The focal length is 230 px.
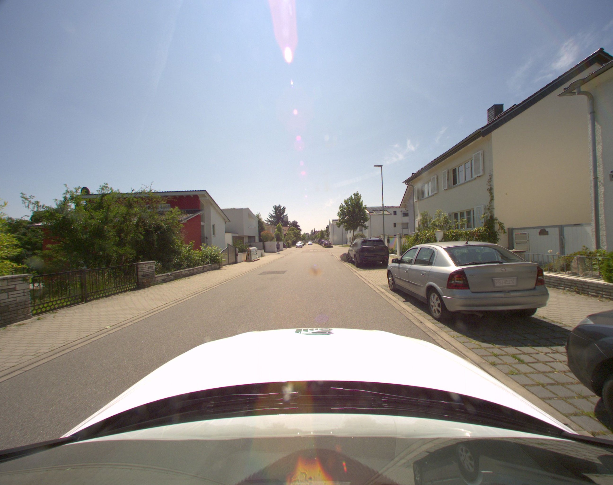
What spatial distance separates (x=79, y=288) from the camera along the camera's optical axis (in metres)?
6.77

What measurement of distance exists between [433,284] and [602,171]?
841 centimetres

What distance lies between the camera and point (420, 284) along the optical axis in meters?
4.79

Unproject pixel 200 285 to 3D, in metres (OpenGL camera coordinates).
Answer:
(-4.37, -1.72, -9.09)

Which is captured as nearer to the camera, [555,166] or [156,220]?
[156,220]

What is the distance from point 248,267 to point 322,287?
30.1 ft

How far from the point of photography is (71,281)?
26.5 ft

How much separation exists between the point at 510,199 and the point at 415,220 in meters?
9.22

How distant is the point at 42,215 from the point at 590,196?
60.6ft

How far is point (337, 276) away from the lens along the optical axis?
10159 mm

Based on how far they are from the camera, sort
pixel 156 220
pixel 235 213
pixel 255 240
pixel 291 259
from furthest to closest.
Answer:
pixel 255 240
pixel 235 213
pixel 291 259
pixel 156 220

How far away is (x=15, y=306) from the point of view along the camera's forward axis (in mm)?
4847

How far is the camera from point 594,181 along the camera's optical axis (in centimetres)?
758

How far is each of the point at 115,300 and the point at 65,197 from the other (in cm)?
584

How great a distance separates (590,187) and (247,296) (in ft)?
38.9

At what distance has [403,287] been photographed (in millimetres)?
5994

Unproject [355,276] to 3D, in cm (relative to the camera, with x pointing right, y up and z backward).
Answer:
(199, -156, -1029)

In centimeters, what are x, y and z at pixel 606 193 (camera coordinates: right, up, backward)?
(948, 152, -736)

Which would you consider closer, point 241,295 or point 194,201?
point 241,295

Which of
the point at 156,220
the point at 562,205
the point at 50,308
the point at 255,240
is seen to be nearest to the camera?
the point at 50,308

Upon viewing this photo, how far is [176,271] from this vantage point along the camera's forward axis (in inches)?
441

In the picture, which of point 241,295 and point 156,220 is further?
point 156,220

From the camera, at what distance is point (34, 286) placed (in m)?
5.27
